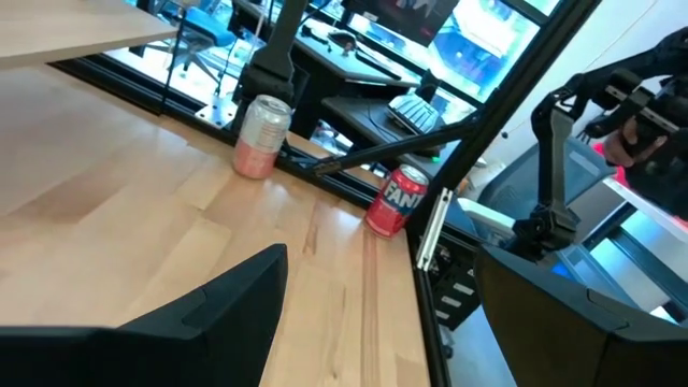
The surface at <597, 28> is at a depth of 2341 mm.
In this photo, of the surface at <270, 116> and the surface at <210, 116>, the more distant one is the surface at <210, 116>.
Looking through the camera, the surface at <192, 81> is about 695 mm away.
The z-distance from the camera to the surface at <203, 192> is 477 mm.
